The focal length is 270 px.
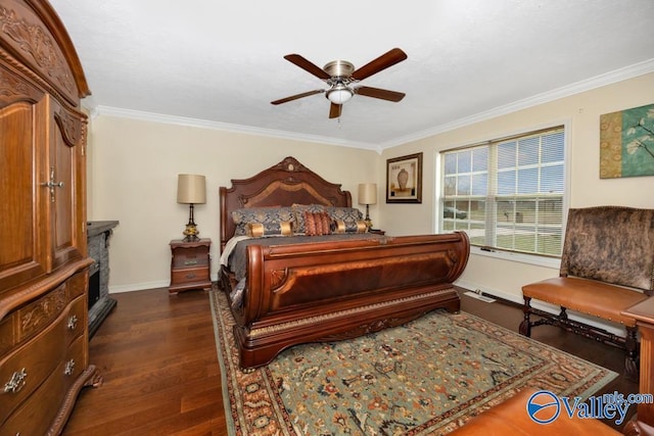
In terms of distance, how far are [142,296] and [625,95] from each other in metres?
5.40

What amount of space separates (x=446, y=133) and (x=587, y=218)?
2076mm

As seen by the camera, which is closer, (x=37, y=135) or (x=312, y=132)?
(x=37, y=135)

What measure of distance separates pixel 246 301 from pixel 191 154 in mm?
2826

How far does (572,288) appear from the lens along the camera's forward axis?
7.08 feet

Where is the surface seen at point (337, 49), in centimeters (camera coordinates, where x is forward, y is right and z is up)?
(205, 8, 130)

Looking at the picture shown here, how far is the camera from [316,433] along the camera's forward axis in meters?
1.35

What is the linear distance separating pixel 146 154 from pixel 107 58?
154cm

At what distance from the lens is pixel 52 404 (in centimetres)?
123

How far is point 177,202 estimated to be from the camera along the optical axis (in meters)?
3.71

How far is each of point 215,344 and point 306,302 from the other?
2.94 feet

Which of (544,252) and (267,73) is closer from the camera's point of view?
(267,73)

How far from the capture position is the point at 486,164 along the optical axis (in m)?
3.54

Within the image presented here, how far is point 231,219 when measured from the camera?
155 inches

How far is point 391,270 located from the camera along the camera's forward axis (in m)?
2.27

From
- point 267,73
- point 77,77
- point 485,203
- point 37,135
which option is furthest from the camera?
point 485,203

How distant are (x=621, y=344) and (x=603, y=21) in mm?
2303

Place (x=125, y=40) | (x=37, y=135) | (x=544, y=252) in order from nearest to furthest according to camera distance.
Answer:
(x=37, y=135)
(x=125, y=40)
(x=544, y=252)

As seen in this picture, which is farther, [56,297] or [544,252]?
[544,252]

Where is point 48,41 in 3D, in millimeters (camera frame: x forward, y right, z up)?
(1207, -1265, 803)

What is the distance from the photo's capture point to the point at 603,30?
71.1 inches

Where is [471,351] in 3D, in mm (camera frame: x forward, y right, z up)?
(2100, 1143, -1058)

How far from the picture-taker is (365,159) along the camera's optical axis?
5121 mm
